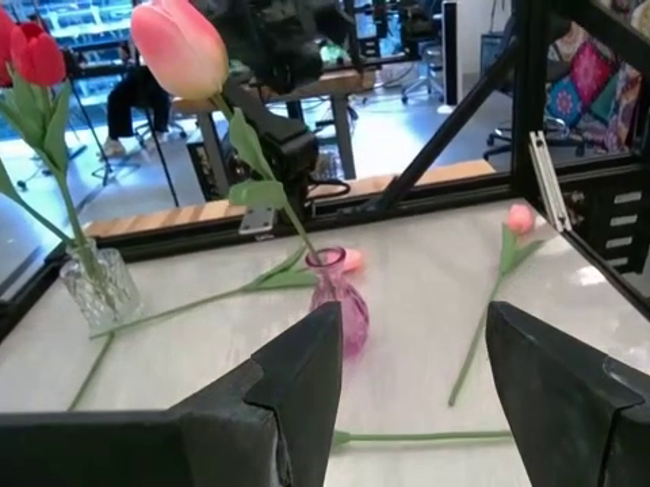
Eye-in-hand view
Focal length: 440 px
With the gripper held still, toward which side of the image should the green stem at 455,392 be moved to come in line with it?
left
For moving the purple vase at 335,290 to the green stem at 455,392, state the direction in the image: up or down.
down
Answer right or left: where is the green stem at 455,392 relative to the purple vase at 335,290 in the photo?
right
